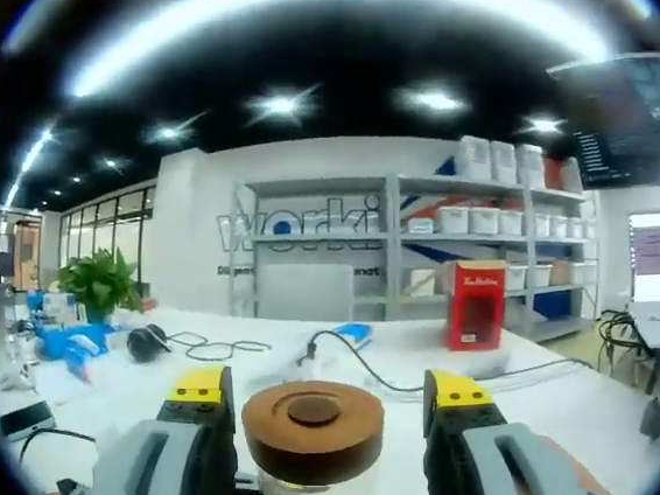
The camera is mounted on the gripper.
Query: Give me the direct distance from the surface at (351, 251) to the surface at (316, 57).
a. 1.06 metres
b. 2.06 metres
Result: b
Query: Give me the direct distance from the lid located at (314, 426) to the surface at (294, 238).
a. 22.64 metres
b. 10.31 metres
c. 2.14 metres
d. 4.70 metres
Result: c
Query: Give me the direct distance from the surface at (467, 124) to the surface at (437, 248).
a. 0.81 metres
b. 1.75 metres
Result: b
